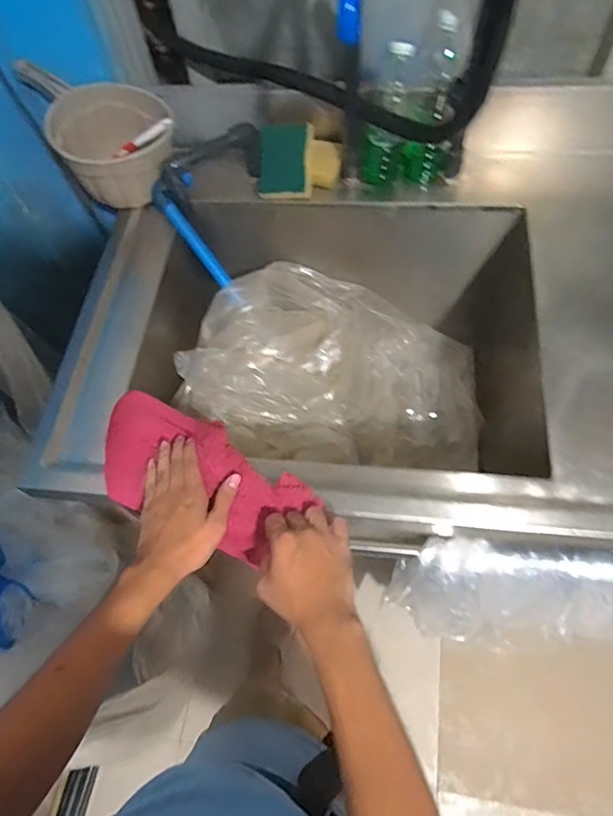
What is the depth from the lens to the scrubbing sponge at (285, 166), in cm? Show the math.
Edges: (285, 123), (285, 200)
Actual size across the view: about 11.5 cm
Size in the image = 200 - 123 = 77 px
Focal length: about 520 px
Distance from the camera = focal length * actual size / size in the image = 520 * 11.5 / 77 = 77.7 cm
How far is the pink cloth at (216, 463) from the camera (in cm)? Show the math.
Edges: (112, 412), (323, 508)
Actual size across the view: about 27.2 cm
Size in the image = sqrt((323 - 112)^2 + (508 - 412)^2) = 232 px
Distance from the camera = focal length * actual size / size in the image = 520 * 27.2 / 232 = 61.0 cm
